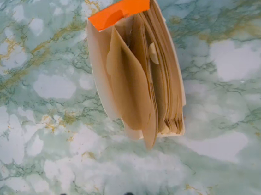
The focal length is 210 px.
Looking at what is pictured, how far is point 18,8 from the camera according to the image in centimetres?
35.1

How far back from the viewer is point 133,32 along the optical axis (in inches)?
7.23

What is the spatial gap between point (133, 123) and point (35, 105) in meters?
0.191

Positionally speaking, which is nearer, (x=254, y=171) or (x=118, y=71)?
(x=118, y=71)

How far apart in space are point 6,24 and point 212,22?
34.6cm

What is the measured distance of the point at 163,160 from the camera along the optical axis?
0.863 ft

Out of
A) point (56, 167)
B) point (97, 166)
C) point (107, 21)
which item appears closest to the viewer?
point (107, 21)

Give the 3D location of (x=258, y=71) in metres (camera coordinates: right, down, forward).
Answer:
(0.124, -0.025, 0.234)

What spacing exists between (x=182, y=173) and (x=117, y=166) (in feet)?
0.257

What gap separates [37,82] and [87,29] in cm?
20.6

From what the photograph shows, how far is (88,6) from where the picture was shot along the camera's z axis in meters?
0.302

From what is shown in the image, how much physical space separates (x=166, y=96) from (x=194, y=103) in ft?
0.213

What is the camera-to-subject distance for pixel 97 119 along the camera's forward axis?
0.293 meters

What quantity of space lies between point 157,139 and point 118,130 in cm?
5.1

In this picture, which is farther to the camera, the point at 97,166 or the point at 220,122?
the point at 97,166

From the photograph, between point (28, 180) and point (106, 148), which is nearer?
point (106, 148)

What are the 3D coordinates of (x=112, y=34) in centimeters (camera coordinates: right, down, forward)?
(-1.5, -4.9, 17.1)

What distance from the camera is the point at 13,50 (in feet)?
1.157

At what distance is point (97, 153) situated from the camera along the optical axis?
11.47 inches

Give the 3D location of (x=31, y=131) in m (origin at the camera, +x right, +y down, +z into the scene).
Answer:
(-0.164, 0.054, 0.332)

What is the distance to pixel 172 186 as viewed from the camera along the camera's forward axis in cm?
25.9

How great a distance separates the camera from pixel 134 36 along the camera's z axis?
0.603ft

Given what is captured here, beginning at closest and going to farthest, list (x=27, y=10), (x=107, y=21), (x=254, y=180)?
(x=107, y=21), (x=254, y=180), (x=27, y=10)
